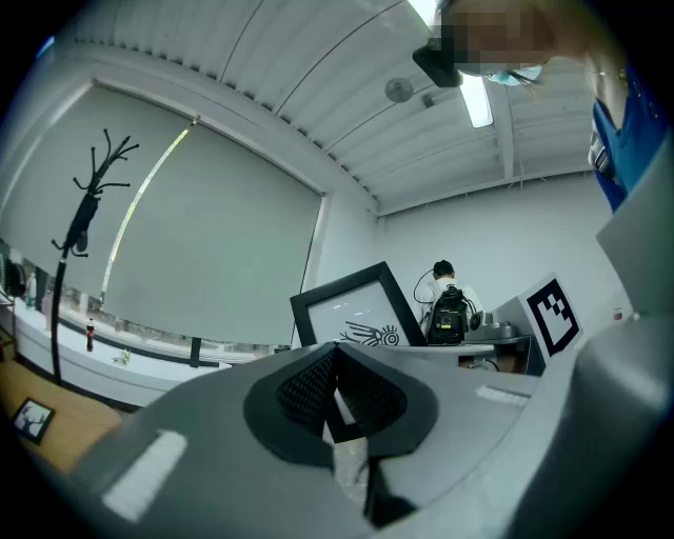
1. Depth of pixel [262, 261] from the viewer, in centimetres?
150.0cm
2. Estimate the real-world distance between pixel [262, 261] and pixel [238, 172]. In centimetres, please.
97.5cm
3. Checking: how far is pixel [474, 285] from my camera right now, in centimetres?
152.7cm
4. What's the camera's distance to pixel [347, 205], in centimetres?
217.8cm
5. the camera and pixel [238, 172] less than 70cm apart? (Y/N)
N
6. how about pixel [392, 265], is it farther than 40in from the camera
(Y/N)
Y
